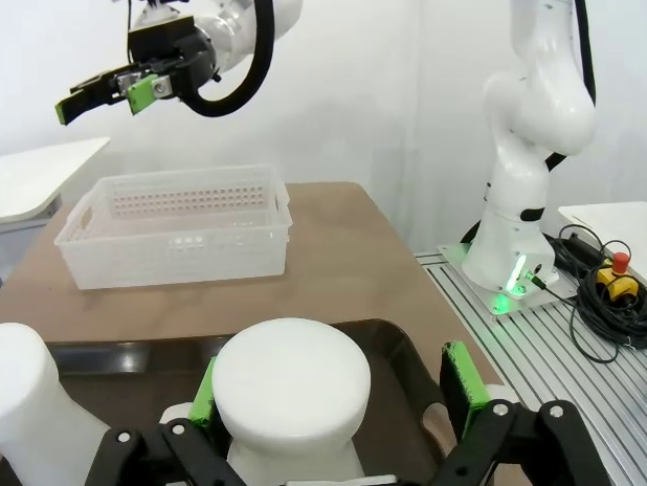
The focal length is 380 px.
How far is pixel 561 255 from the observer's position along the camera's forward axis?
2.834 feet

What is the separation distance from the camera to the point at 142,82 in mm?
259

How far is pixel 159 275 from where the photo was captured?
414 millimetres

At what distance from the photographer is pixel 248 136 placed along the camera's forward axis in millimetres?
1167

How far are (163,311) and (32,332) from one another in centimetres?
27.8

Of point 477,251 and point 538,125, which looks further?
point 477,251

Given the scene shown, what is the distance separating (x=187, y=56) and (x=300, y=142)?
932 mm

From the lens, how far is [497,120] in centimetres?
63.6

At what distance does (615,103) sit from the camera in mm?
1323

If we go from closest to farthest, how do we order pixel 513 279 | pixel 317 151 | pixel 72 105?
pixel 72 105
pixel 513 279
pixel 317 151

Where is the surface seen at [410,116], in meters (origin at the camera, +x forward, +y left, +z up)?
(1.264, -0.307, 0.444)

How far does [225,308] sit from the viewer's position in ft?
1.31

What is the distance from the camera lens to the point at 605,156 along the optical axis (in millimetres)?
1465

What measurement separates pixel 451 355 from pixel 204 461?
0.284 feet

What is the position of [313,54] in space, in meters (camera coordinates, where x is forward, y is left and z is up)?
(1.081, 0.030, 0.583)

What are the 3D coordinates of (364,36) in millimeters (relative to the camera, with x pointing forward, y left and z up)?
(1078, -131, 656)

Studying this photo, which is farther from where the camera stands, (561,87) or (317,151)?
(317,151)

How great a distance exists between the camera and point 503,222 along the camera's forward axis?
27.08 inches

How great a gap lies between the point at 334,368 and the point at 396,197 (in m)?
1.37

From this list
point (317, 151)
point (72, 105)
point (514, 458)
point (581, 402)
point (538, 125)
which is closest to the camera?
point (514, 458)

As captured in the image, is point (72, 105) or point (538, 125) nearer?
point (72, 105)

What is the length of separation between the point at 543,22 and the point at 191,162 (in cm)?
105.2

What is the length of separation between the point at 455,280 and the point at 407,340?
1.496 ft
